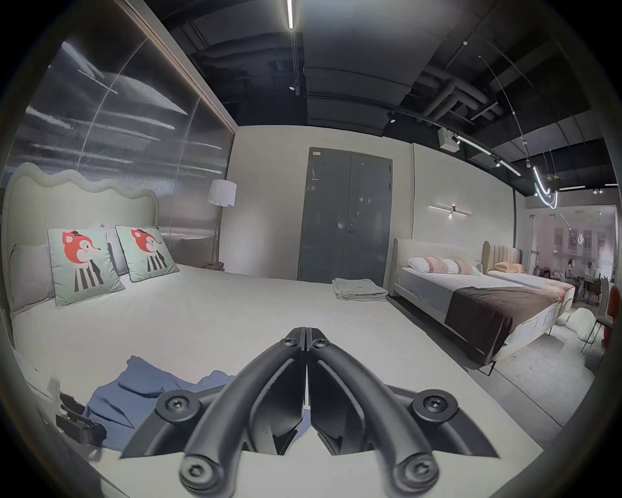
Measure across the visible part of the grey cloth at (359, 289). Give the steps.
Actual size ~ 31.5 cm
Edges: (333, 289), (386, 290)
Size in pixels = sqrt((386 - 333)**2 + (290 - 289)**2) = 53 px
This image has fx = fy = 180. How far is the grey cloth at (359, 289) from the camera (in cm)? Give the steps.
Distance from the camera = focal length * actual size / size in pixels = 180 * 31.5 / 53 = 107.0 cm
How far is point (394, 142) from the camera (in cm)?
275.8
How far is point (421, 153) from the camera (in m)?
2.745
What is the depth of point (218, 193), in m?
2.024
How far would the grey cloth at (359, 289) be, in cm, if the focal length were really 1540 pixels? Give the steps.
Distance from the camera = focal length * actual size / size in pixels = 1540 * 31.5 / 53 = 915.3 cm
